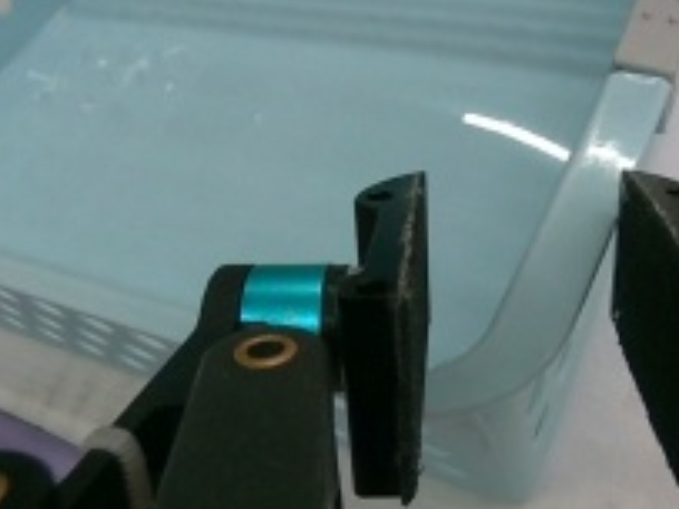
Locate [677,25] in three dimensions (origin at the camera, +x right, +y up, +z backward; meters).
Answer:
(0.058, 0.040, -0.118)

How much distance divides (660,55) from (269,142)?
0.163 meters

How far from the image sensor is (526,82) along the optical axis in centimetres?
23.5

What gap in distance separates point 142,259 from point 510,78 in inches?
5.24

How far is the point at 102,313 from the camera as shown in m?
0.143

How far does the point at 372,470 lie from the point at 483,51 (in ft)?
0.643

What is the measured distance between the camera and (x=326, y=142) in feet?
0.818

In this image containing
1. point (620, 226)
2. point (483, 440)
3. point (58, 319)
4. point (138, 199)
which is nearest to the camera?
point (620, 226)

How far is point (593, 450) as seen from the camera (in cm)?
16.1

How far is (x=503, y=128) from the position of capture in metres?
0.226

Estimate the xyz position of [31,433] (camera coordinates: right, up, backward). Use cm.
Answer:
(-8.4, -5.0, -21.7)

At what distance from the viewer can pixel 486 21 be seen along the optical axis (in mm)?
257

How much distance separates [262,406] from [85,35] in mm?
305

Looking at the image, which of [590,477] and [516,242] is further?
[516,242]

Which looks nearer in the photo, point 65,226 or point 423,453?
point 423,453

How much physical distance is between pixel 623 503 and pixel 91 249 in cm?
18.6

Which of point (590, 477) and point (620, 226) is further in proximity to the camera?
point (590, 477)

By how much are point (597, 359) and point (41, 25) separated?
0.286 metres

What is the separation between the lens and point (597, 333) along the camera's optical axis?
0.177 m

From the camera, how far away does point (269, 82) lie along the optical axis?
27.7 cm

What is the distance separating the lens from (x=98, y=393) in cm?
21.9

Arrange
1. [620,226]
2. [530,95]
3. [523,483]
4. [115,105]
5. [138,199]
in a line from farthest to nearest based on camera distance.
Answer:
[115,105]
[138,199]
[530,95]
[523,483]
[620,226]

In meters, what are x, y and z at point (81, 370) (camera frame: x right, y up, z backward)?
(-0.073, -0.034, -0.226)
